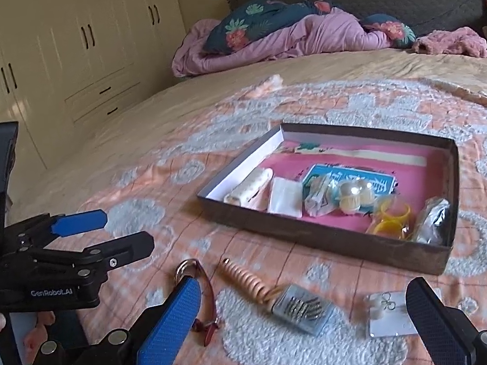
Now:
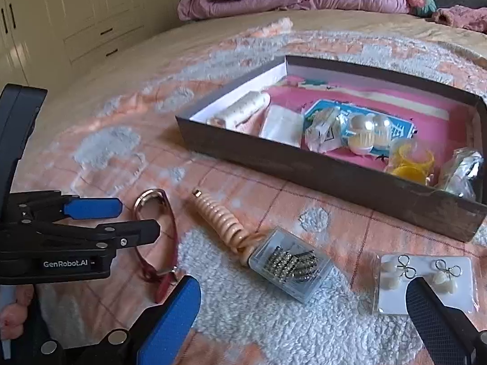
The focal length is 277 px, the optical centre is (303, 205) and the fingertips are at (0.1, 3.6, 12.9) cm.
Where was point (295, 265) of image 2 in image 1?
[307, 309]
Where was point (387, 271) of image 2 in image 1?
[374, 306]
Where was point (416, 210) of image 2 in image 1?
[395, 257]
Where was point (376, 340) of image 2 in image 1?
[371, 356]
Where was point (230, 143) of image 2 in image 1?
[245, 216]
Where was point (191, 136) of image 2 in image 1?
[211, 209]
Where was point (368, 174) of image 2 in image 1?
[355, 236]
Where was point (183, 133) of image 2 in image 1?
[203, 207]
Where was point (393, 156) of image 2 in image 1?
[376, 213]
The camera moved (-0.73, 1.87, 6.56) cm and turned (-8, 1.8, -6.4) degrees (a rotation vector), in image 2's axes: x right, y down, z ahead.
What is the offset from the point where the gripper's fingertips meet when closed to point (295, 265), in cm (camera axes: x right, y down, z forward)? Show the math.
Same point in image 1: (307, 309)
Lens distortion: small
With the camera's turn undone = (307, 309) rotated by (8, -1.8, 6.4) degrees = (289, 266)
Shift in x = 289 - 295 = -6 px, too small to triangulate
Estimated depth ≈ 16.3 cm
Right of the camera = (x - centre x) · depth / focal length = (295 - 303) · 16.3 / 277 = -0.5 cm
Down from the camera = (y - centre y) · depth / focal length = (265 - 205) · 16.3 / 277 = 3.5 cm
From the fingertips = (right, down, depth) - fingertips = (-0.5, 3.5, 16.3) - (0.1, 3.6, 12.9) = (-0.6, -0.1, 3.4) cm
Would closing now pinch that exact spot? no
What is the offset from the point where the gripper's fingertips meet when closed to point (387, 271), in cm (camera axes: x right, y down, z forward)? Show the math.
Same point in image 1: (374, 306)
Lens distortion: small
With the camera's turn undone = (374, 306) rotated by (8, -1.8, 6.4) degrees = (353, 270)
Shift in x = 353 - 387 = -34 px
Pixels from centre = 353 - 303 = 50 px
Depth = (focal length · move right - pixels from centre · move ahead) / shift = (277 · (-0.73) - 50 · 6.56) / (-34) = (-202.21 - 328) / (-34) = -530.21 / (-34) = 15.6 cm
Right of the camera ≈ 5.0 cm
Down from the camera ≈ 3.9 cm
From the fingertips = (right, down, depth) - fingertips = (5.0, 3.9, 15.6) - (0.1, 3.6, 12.9) = (4.9, 0.3, 2.7) cm
Would closing now pinch that exact spot? no
